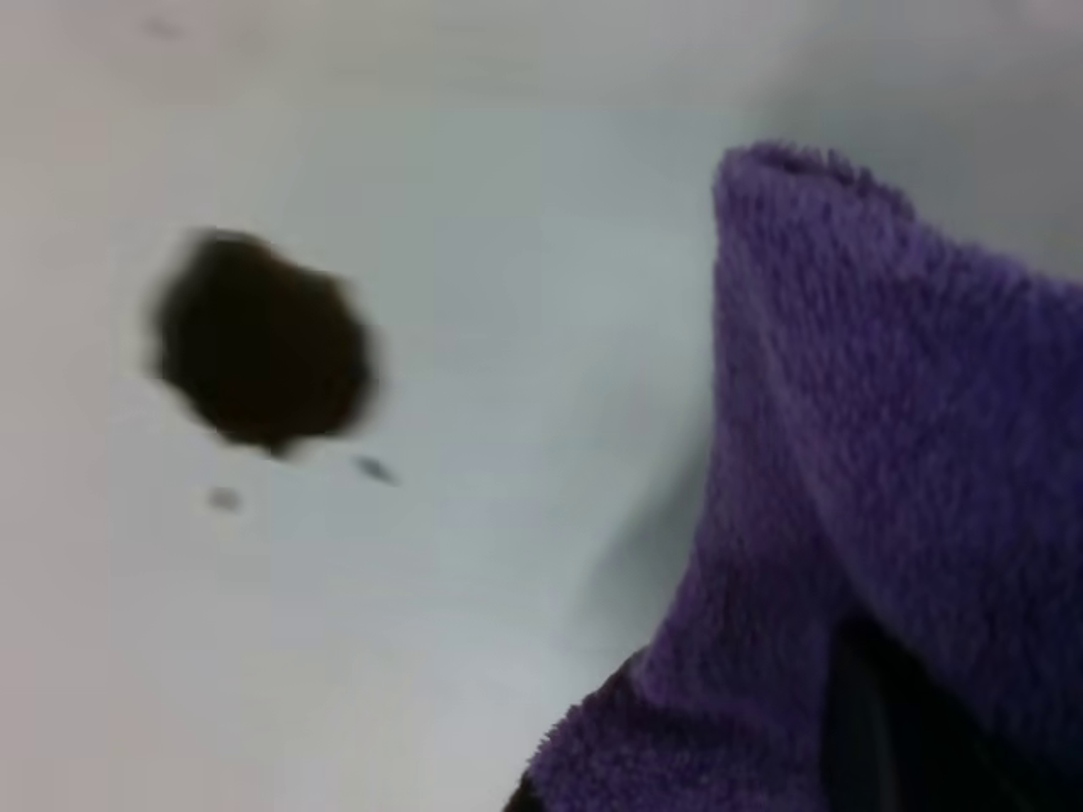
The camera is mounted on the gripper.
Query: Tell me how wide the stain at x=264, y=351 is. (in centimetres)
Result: 4.5
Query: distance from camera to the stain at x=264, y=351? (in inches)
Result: 7.9
